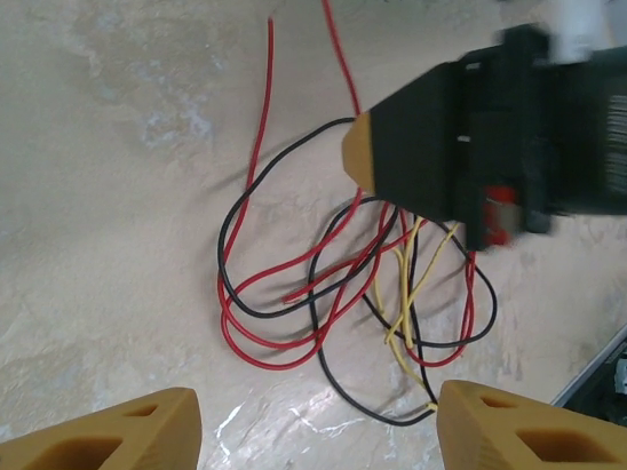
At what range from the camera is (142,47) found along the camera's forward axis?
25.1cm

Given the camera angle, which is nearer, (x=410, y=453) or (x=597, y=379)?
(x=410, y=453)

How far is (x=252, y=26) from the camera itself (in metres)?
0.291

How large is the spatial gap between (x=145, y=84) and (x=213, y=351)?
154 mm

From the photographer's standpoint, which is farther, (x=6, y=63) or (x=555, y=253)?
(x=555, y=253)

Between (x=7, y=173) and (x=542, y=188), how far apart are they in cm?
22.8

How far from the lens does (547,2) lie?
49.1cm

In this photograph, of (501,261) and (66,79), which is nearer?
(66,79)

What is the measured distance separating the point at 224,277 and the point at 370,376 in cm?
12.3

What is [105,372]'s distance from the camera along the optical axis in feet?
0.712

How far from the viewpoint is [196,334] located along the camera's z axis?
0.795 ft

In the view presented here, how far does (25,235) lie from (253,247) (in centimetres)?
11.6

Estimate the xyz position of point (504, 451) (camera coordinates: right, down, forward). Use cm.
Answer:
(2.7, 3.1, 6.3)

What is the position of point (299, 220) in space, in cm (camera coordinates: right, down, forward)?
(-0.9, -0.9, 28.7)

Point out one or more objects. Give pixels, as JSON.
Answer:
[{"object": "cables", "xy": [327, 278]}]

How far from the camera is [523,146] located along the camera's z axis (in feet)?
0.421

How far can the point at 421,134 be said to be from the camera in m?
0.170

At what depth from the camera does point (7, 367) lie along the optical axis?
19.7cm
